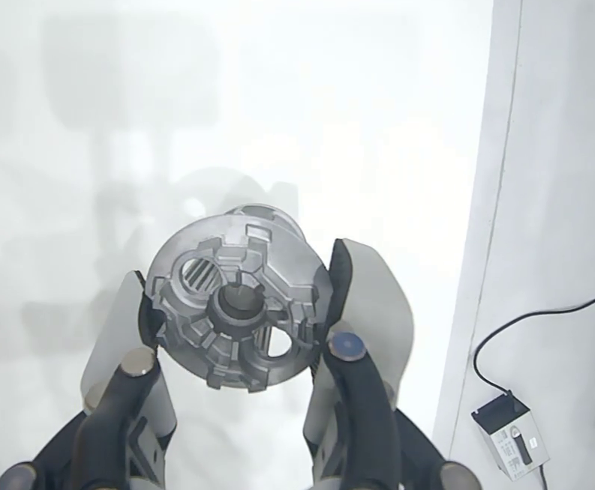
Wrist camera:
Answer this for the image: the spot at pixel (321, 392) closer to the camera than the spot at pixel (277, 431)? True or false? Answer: true
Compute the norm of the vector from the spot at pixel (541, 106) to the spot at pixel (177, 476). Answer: Just about 98.8 cm.
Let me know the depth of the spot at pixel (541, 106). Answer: That's 84.0 cm.
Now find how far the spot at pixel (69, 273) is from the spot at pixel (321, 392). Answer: The distance is about 13.6 cm.
